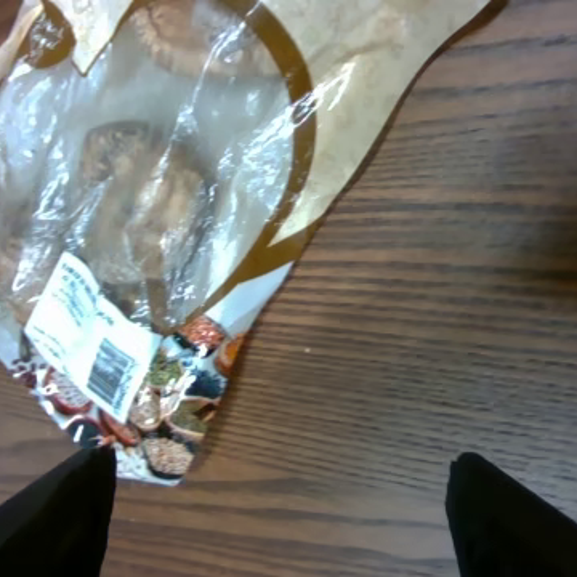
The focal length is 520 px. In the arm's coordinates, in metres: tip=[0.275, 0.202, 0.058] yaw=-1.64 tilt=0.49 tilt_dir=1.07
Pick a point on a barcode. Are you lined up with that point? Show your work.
Barcode: pixel (116, 366)
Spot straight below the gripper: (384, 356)
Error right in the picture ≈ -0.080 m
Error up in the picture ≈ -0.008 m
Picture right, in the arm's axes = (cos(yaw), sin(yaw)) = (cos(-1.64), sin(-1.64)) = (-0.069, -0.998)
Picture up, in the arm's axes = (-sin(yaw), cos(yaw)) = (0.998, -0.069)
Move = error right × picture right + error up × picture up = -0.080 × (-0.069, -0.998) + (-0.008) × (0.998, -0.069) = (-0.002, 0.080) m
Goal = tip + move = (0.275, 0.202) + (-0.002, 0.080) = (0.273, 0.282) m
Distance to move = √((-0.002)² + 0.080²) = 0.080 m
Lined up (within 0.02 m)? 0.080 ≥ 0.02, so no
